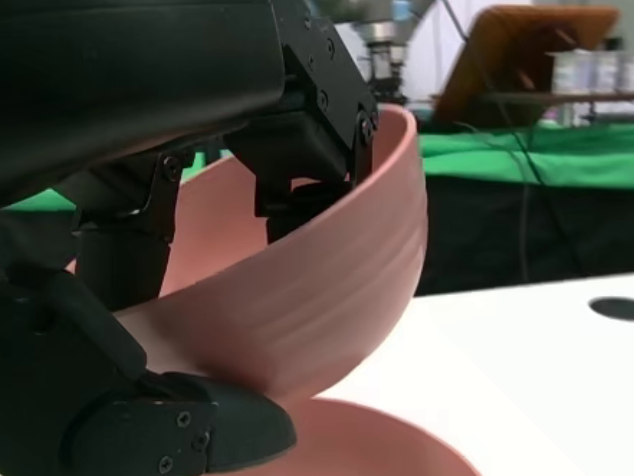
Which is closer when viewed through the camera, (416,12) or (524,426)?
(524,426)

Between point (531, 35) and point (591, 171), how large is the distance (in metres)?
0.28

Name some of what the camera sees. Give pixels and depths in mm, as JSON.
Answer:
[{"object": "held bowl", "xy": [317, 281], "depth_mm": 125}]

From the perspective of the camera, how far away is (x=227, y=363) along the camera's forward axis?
0.13m

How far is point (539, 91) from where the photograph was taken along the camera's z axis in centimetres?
103.4

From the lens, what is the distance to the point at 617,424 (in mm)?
361

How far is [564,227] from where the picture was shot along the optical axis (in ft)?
3.01

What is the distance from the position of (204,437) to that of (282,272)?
3.7 centimetres

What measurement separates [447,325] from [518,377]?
106mm

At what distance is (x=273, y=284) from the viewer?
119 millimetres

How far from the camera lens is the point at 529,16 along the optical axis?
3.212ft

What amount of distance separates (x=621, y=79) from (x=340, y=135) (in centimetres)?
99.4

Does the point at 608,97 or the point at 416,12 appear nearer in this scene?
the point at 608,97

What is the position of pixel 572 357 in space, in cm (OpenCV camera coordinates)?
(20.2, 9.5, 45.4)

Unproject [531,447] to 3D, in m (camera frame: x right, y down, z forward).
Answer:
(0.127, 0.125, 0.339)

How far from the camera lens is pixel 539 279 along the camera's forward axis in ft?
3.06

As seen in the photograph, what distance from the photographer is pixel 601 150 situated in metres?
0.96

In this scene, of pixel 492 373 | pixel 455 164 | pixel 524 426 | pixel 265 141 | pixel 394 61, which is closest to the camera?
pixel 265 141
